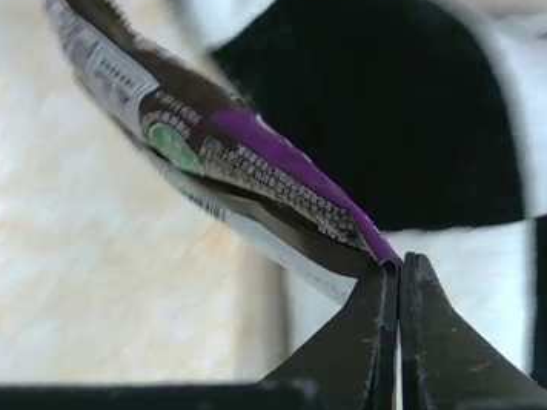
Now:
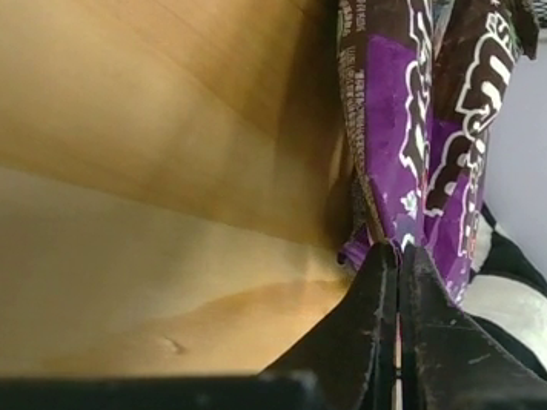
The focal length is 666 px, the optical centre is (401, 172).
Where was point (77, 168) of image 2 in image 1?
out of view
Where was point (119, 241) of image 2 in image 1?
out of view
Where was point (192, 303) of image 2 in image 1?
out of view
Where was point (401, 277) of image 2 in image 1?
on the gripper
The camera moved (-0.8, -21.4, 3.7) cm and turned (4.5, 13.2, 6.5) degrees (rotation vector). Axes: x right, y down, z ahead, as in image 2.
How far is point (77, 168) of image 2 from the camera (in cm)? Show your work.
Match in image 1: out of view, so can't triangulate
Estimated depth ≈ 11.3 cm
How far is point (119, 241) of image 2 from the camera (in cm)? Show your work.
Match in image 1: out of view, so can't triangulate
Estimated depth ≈ 12.3 cm
